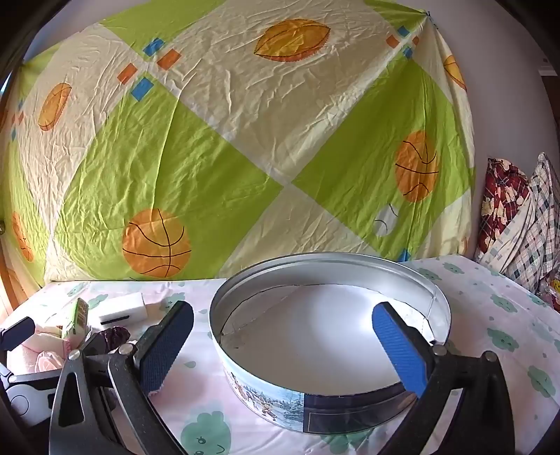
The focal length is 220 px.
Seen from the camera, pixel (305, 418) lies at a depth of 116 millimeters.
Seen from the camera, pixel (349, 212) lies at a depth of 410 millimeters.
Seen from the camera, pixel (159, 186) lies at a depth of 312 millimeters.
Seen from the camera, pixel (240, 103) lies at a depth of 294 millimeters.
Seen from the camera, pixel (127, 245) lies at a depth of 334 millimeters.
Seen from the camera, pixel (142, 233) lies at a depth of 332 millimeters.
